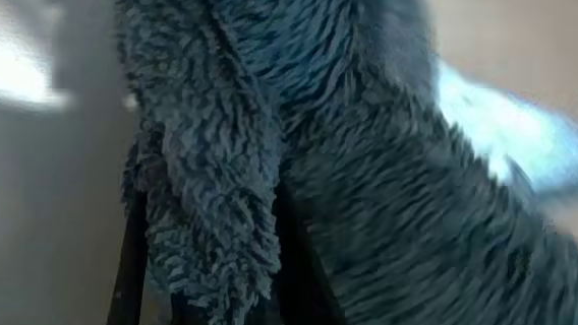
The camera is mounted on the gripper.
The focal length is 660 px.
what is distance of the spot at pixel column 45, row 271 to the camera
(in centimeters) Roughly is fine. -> 15
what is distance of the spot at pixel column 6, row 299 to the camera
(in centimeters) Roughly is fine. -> 15
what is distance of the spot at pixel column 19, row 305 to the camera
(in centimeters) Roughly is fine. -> 15
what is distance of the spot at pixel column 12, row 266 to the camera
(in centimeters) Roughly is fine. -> 15
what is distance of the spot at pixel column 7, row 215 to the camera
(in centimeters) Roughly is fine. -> 15
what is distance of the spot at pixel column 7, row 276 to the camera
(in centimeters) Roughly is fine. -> 15
